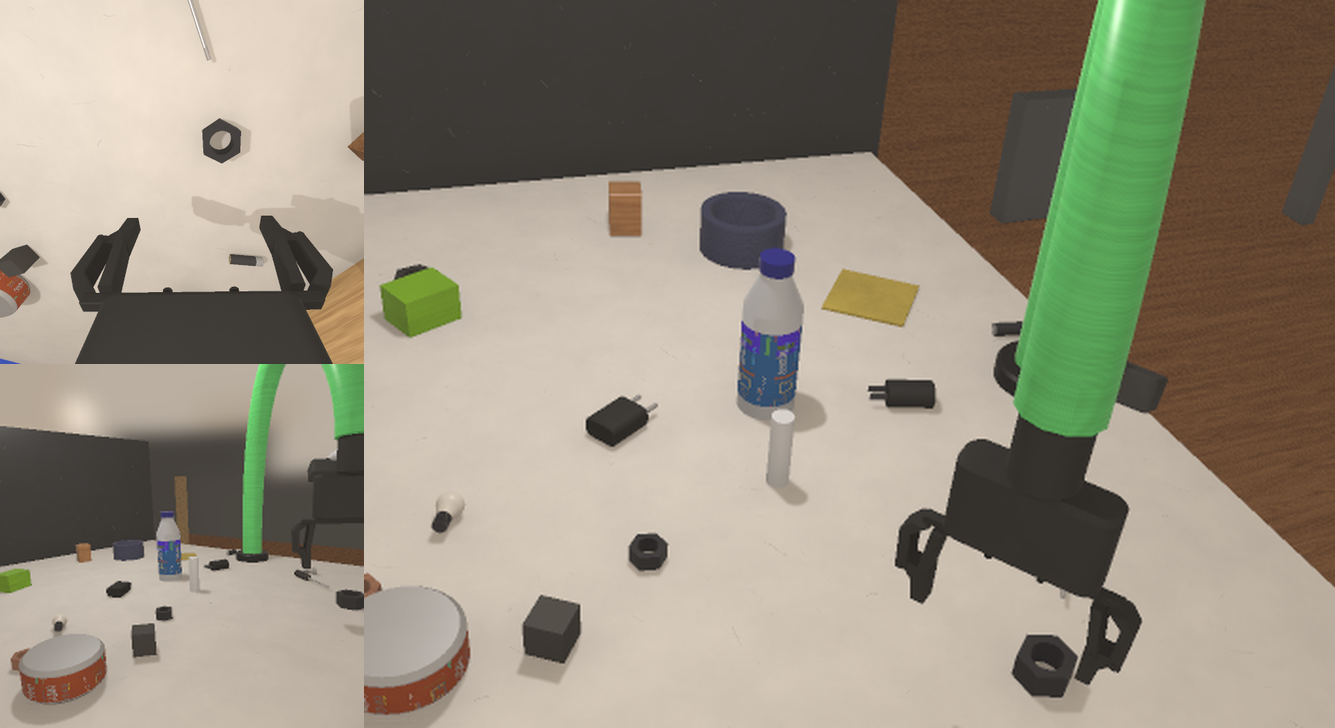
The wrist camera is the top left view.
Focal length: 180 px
1. Any idea how far the nut seen at (227, 150) is from the battery seen at (246, 260)?
6.8 in
2. Any idea how far the point at (190, 96) is from the cube seen at (17, 261)?
12.9 in
3. Any idea how far the point at (267, 9) is from the point at (339, 138)?
5.8 in
4. Any idea how far the point at (33, 313) is from the point at (253, 42)?
22.3 in
5. Any idea how far the point at (240, 66) is from the point at (152, 211)?
7.8 in
6. Give the depth of the cube seen at (17, 261) relative to the camera.
11.1 in
7. Which is further into the scene, the battery seen at (246, 260) or the nut seen at (227, 150)?
the battery
8. Along the viewing direction, how far away is the point at (267, 9)?
6.0 in
